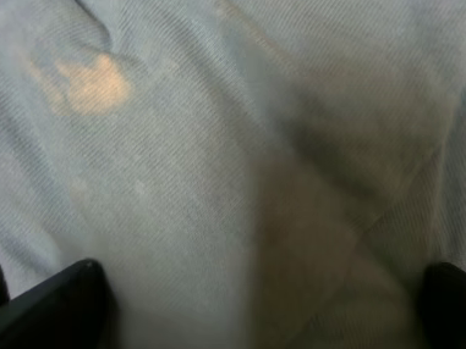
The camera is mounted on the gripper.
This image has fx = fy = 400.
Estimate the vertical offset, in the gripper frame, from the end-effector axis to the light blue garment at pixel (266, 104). Up: 1.5 in.
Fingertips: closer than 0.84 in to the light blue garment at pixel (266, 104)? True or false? False.
